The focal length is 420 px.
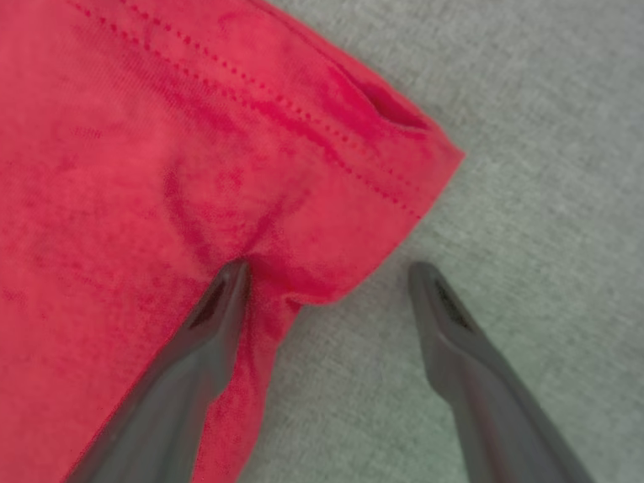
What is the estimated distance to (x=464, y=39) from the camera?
3.59 inches

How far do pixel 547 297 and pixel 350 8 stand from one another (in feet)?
0.262

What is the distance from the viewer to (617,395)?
0.101 metres

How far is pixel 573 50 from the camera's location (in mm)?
91

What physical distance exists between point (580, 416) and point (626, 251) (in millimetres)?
43

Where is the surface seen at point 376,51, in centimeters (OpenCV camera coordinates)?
(1.2, -4.1, 9.0)

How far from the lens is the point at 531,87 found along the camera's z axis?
92mm

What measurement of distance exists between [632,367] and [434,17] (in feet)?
0.318

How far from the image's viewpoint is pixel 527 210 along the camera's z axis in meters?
0.095

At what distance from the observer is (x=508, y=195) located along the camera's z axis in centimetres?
9.5

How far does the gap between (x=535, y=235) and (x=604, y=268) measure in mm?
19

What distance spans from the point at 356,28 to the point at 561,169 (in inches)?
2.21

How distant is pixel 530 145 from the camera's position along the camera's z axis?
0.094 metres

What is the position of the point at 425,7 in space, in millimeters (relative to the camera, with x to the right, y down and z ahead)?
(23, -51, 90)

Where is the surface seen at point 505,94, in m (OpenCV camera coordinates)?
(0.041, -0.033, 0.093)

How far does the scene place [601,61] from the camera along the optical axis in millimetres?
91

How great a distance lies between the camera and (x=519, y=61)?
0.300ft

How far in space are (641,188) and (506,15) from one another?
0.051 m
